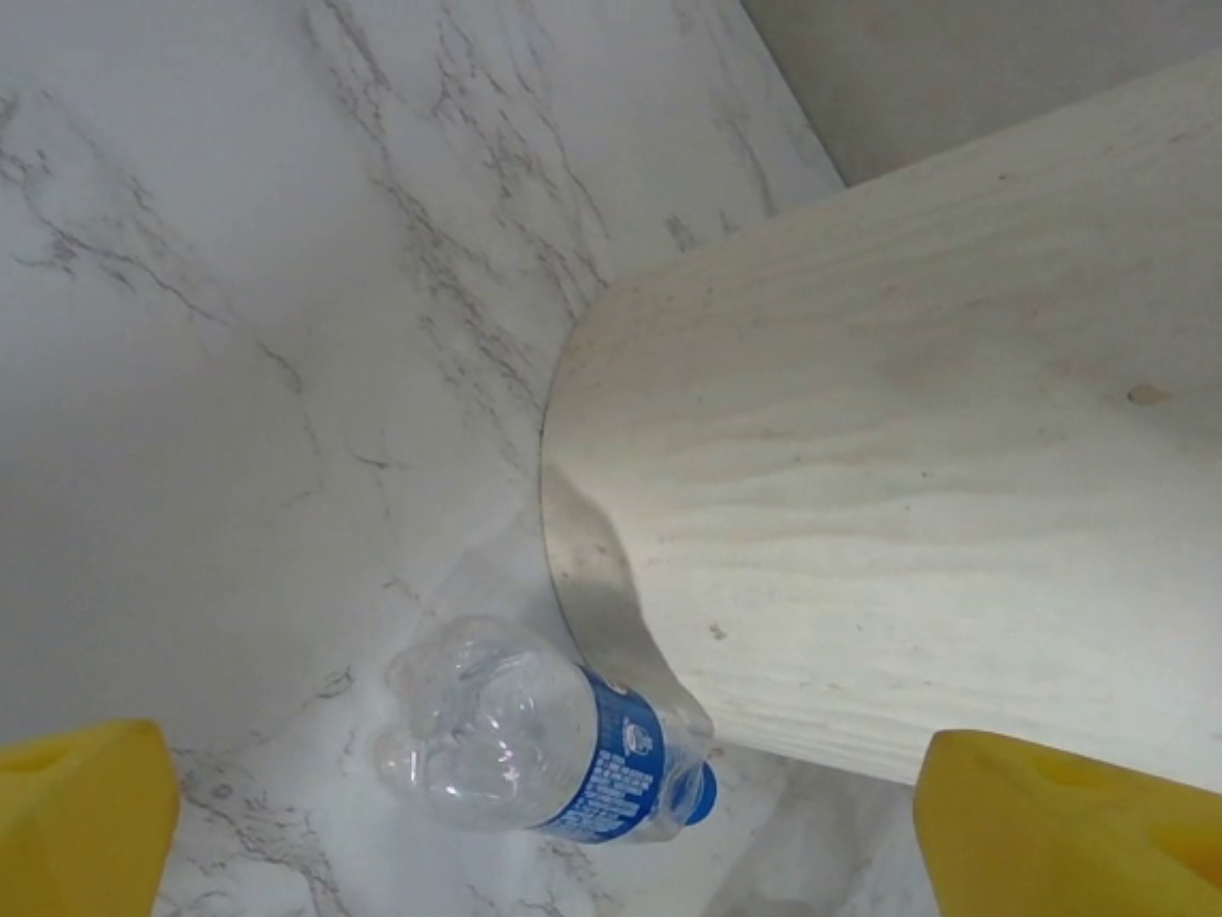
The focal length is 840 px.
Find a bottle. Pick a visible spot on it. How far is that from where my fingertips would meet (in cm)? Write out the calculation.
Where the fingertips would meet: at (545, 768), depth ≈ 9.5 cm
Bottle: at (512, 736), depth ≈ 23.3 cm
Ahead = object depth − fingertip depth = 23.3 − 9.5 = 13.8 cm
Right of the fingertips ≈ -0.8 cm
Down from the fingertips ≈ 3.4 cm
Straight-line distance = √(ahead² + right² + down²) = √(13.8² + (-0.8)² + 3.4²) = 14.2 cm
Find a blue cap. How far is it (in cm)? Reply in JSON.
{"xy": [706, 777], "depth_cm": 33.4}
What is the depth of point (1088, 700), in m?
0.20
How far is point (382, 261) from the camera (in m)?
0.28
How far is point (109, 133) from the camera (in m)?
0.21
